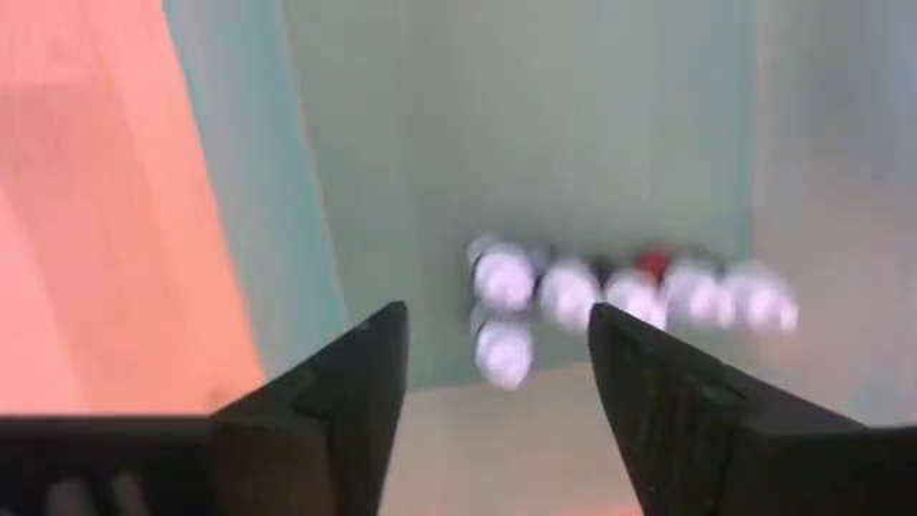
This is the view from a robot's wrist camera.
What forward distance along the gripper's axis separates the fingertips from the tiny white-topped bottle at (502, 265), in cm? 4.6 cm or so.
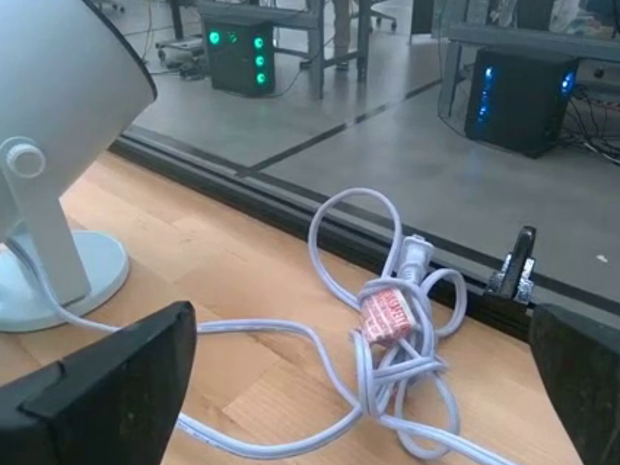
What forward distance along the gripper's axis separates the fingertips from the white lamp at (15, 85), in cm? 15.8 cm or so.
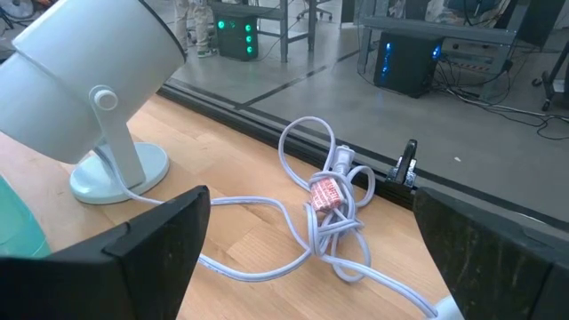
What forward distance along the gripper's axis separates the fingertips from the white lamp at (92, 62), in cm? 15.3 cm or so.
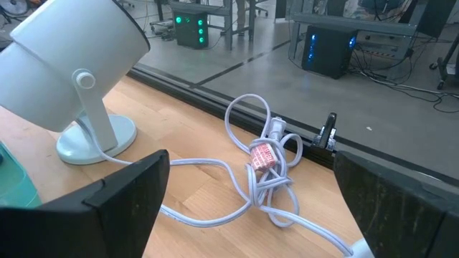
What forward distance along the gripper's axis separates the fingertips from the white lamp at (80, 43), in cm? 15.8 cm or so.
